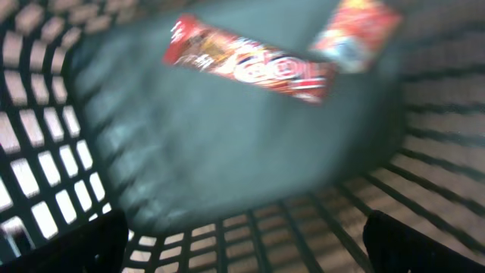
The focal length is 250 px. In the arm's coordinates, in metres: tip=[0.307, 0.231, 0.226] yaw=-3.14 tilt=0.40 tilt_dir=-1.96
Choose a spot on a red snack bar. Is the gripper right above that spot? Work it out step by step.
Red snack bar: at (208, 49)
Where the gripper would land: (216, 151)
Gap right in the image ≈ -0.010 m
Gap up in the image ≈ 0.109 m
Image right, in the arm's axes = (cos(yaw), sin(yaw)) = (cos(-3.14), sin(-3.14)) = (-1.000, -0.002)
Image up, in the arm's axes = (-sin(yaw), cos(yaw)) = (0.002, -1.000)
Move = gap right * image right + gap up * image up = -0.010 * (-1.000, -0.002) + 0.109 * (0.002, -1.000) = (0.010, -0.109) m
New position = tip + move = (0.307, 0.231) + (0.010, -0.109) = (0.317, 0.122) m
Distance to move = sqrt(0.010^2 + (-0.109)^2) = 0.109 m
Lined up (within 0.02 m)? 0.109 >= 0.02, so no
